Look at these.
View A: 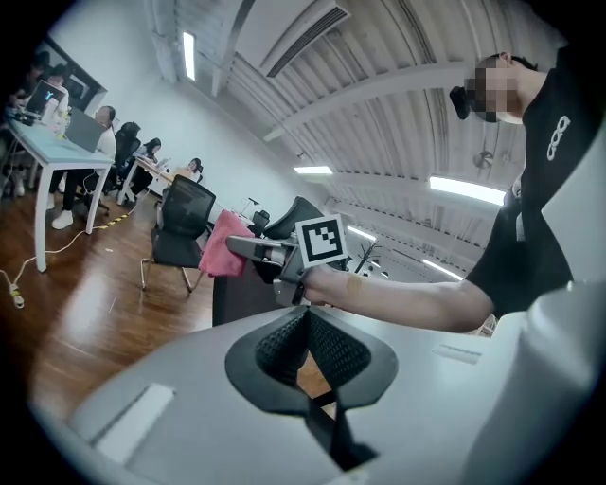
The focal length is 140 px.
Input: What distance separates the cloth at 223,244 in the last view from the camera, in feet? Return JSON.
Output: {"estimate_ft": 0.7}
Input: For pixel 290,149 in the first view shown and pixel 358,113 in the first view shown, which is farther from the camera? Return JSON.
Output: {"estimate": "pixel 290,149 in the first view shown"}
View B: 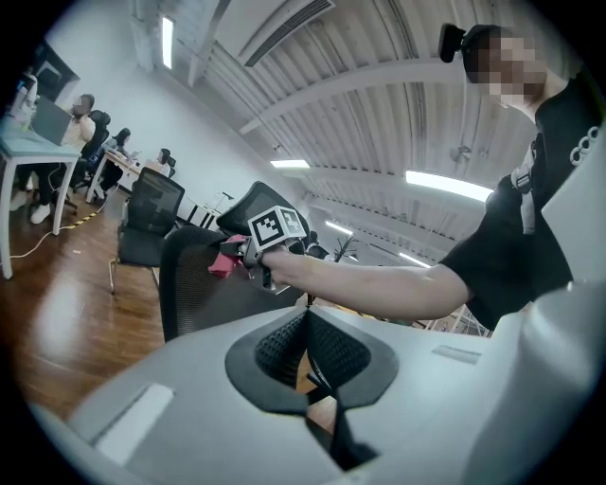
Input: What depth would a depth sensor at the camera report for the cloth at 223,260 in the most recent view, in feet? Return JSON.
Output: {"estimate_ft": 1.0}
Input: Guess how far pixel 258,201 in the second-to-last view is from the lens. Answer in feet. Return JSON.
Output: {"estimate_ft": 12.4}
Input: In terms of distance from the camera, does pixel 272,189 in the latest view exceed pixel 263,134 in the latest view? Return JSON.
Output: {"estimate": false}
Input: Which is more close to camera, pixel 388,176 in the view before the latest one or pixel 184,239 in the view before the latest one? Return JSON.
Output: {"estimate": "pixel 184,239 in the view before the latest one"}
